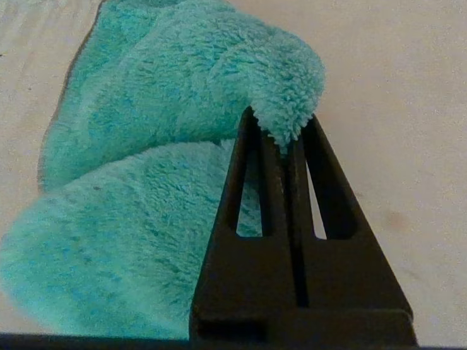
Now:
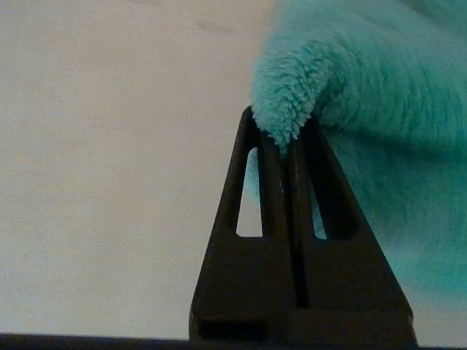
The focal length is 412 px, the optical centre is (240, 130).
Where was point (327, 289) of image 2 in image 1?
on the gripper
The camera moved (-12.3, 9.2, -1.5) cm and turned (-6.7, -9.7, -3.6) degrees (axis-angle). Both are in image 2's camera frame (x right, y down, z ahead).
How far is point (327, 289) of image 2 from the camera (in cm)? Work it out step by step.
Match in image 1: it moves with the camera, so can't triangulate
Depth: about 7.1 cm
